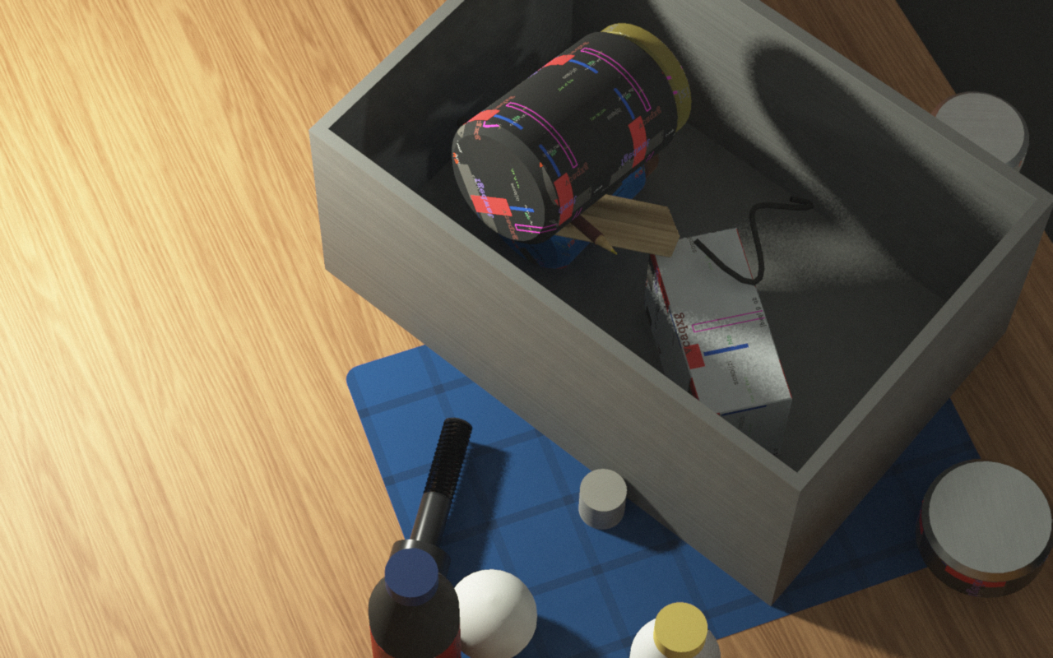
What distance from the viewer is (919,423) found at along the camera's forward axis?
1.59 meters

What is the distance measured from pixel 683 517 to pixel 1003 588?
0.20 m

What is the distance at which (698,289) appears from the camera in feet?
5.16

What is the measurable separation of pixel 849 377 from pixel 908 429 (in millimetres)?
72

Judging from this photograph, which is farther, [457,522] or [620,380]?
[457,522]

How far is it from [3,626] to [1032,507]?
651mm

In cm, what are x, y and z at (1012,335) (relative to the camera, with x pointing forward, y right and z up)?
(165.3, 32.6, -0.4)

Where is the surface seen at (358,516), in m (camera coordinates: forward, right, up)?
(1.583, -0.108, -0.121)

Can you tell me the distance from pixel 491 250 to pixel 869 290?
0.31m

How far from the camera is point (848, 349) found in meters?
1.64

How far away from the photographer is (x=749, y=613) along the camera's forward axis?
1553 millimetres

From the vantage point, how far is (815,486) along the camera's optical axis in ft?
4.71

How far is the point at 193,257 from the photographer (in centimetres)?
167.5

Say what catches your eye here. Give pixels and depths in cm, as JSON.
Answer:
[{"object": "cap", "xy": [602, 498], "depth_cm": 156.0}]

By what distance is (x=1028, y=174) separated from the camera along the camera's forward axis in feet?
7.83

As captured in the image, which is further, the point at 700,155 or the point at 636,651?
the point at 700,155

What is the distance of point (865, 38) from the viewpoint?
5.807 feet

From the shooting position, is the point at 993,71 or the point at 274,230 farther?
the point at 993,71
